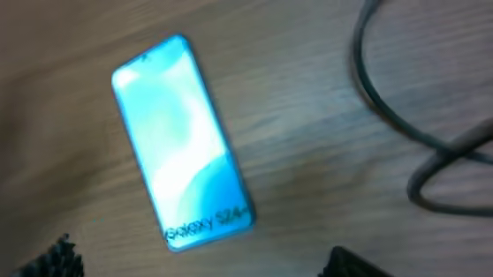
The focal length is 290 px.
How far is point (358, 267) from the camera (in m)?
0.08
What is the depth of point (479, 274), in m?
0.17
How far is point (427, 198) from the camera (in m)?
0.17
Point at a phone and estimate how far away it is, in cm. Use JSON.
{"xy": [201, 202], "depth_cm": 21.5}
